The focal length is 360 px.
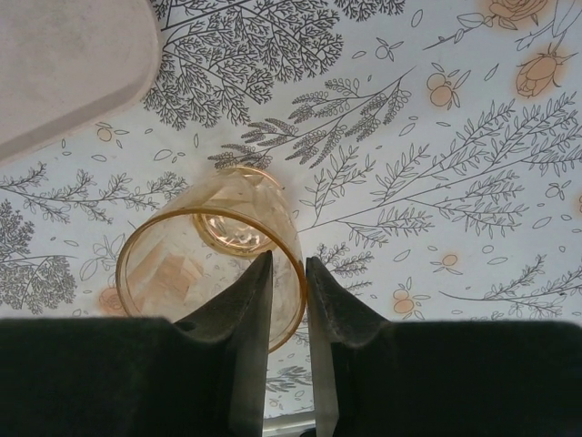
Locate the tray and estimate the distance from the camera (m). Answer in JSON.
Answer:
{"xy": [63, 55], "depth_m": 0.170}

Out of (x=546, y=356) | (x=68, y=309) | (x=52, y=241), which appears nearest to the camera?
(x=546, y=356)

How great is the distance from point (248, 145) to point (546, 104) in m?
0.151

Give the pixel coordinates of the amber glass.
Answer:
(173,274)

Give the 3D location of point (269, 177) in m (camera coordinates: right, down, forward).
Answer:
(-0.013, -0.021, 0.196)

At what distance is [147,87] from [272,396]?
233 millimetres

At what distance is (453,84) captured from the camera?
0.173 metres

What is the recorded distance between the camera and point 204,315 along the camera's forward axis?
84mm

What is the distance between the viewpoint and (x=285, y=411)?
283 mm

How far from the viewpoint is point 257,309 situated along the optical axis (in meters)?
0.089

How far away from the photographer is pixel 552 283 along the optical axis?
221 millimetres

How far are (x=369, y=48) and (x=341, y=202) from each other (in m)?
0.080

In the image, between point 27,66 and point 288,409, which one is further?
point 288,409

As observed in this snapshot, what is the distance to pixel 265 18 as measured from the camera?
0.536 ft

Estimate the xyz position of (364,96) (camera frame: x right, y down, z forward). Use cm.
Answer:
(3.5, -6.0, 17.7)

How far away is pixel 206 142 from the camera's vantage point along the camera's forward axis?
19.0cm

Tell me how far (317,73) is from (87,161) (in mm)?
134

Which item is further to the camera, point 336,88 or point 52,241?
point 52,241

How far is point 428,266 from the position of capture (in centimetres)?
21.9
